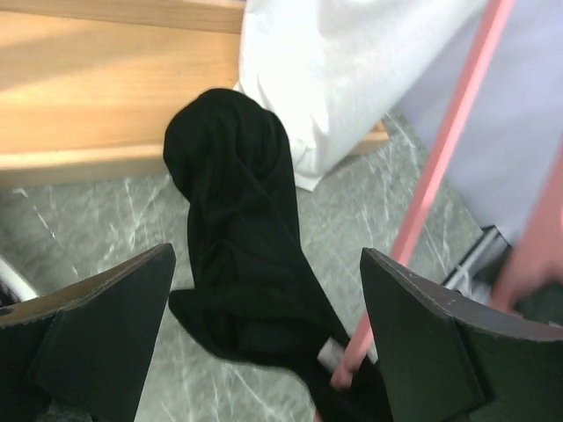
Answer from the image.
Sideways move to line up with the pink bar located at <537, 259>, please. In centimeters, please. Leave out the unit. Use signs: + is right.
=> 10.7
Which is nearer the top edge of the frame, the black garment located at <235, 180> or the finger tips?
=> The black garment located at <235, 180>
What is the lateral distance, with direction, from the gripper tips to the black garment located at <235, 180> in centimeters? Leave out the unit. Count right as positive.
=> -5.0
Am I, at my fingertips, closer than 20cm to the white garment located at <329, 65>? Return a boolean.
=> False
